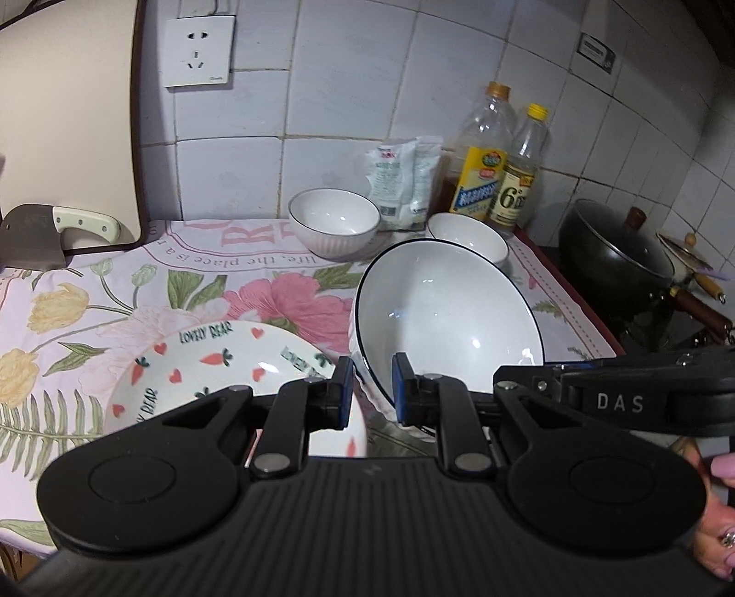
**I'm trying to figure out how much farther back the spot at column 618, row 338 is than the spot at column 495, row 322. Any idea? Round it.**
0.31 metres

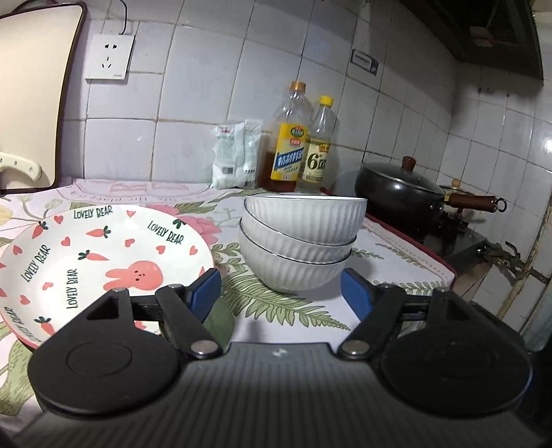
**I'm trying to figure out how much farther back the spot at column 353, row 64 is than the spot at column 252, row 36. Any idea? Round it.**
0.15 metres

